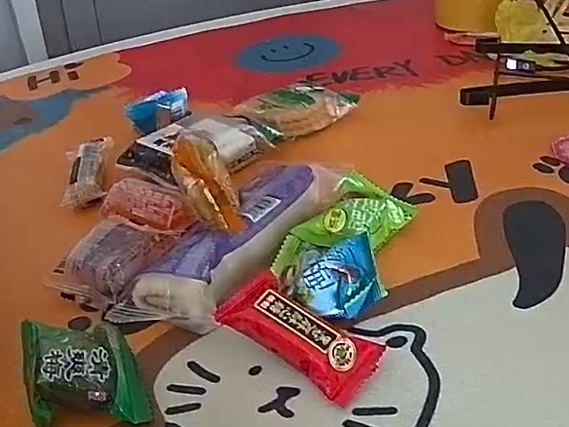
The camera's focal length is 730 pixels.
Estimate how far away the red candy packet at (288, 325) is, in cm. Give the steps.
True span ≈ 6.9 cm
Endpoints: (238, 290), (368, 380)
Apparent span = √((368 − 238)² + (380 − 290)²) = 158 px
Distance from the camera = focal length × true span ÷ apparent span = 730 × 6.9 ÷ 158 = 31.9 cm
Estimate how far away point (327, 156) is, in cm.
46.4
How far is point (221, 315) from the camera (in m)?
0.315
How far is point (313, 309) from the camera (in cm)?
32.4
